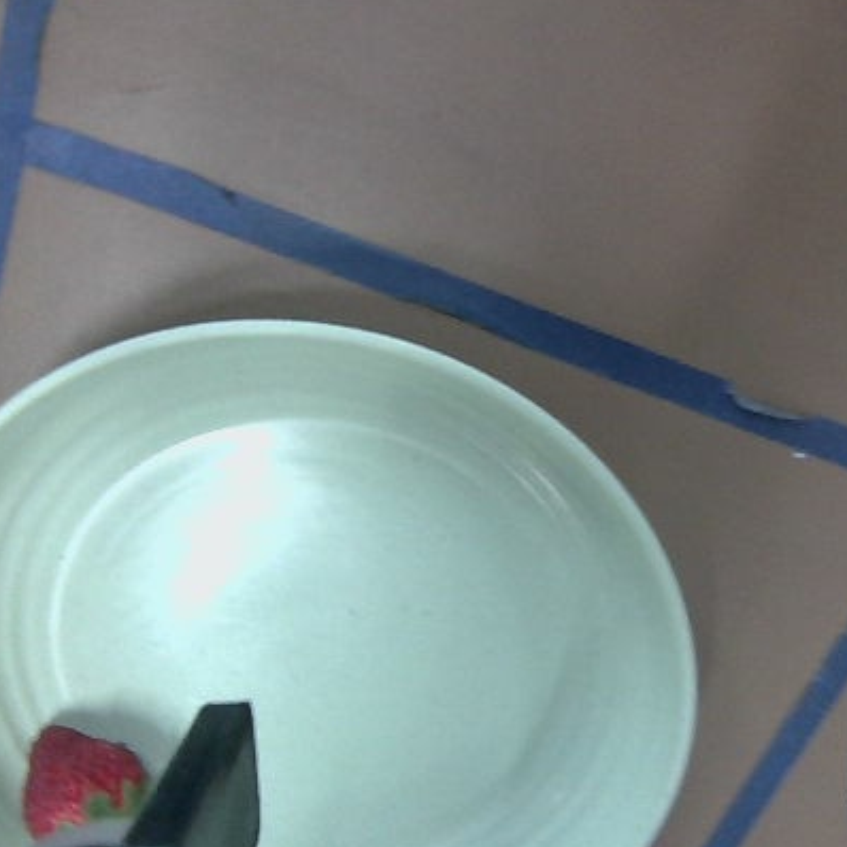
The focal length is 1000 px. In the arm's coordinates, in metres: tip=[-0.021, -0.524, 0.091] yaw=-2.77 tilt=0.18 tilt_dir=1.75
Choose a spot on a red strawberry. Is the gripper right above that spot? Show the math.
Red strawberry: at (88, 779)
Spot straight below the gripper: (547, 515)
Gap right in the image ≈ -0.118 m
Gap up in the image ≈ -0.070 m
Image right, in the arm's axes = (cos(yaw), sin(yaw)) = (cos(-2.77), sin(-2.77)) = (-0.932, -0.363)
Image up, in the arm's axes = (-sin(yaw), cos(yaw)) = (0.363, -0.932)
Move = gap right × image right + gap up × image up = -0.118 × (-0.932, -0.363) + (-0.070) × (0.363, -0.932) = (0.085, 0.108) m
Goal = tip + move = (-0.021, -0.524) + (0.085, 0.108) = (0.064, -0.416) m
Distance to move = √(0.085² + 0.108²) = 0.137 m
Lined up (within 0.02 m)? 0.137 ≥ 0.02, so no
